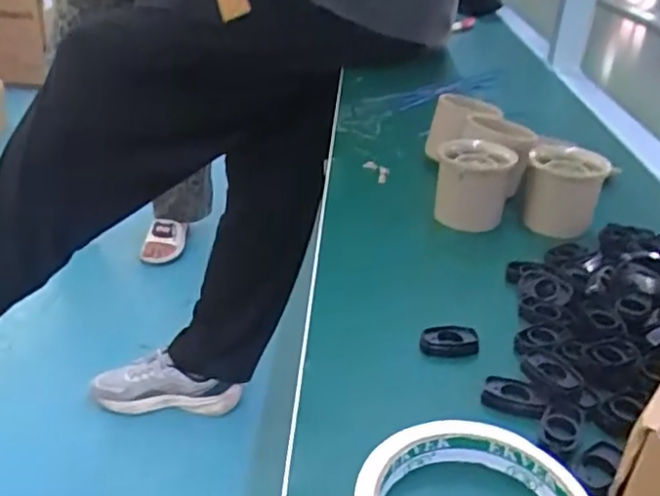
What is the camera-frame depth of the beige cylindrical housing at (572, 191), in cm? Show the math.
Opposite edges: (567, 146), (567, 239)
Actual span across the line of sight ≈ 6.9 cm
Apparent span = 239 - 146 = 93 px
Focal length ≈ 660 px
Depth = focal length * actual span / apparent span = 660 * 6.9 / 93 = 49.0 cm
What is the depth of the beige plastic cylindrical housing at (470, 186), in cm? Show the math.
Opposite edges: (475, 139), (475, 233)
Actual span across the line of sight ≈ 7.1 cm
Apparent span = 233 - 139 = 94 px
Depth = focal length * actual span / apparent span = 660 * 7.1 / 94 = 49.9 cm
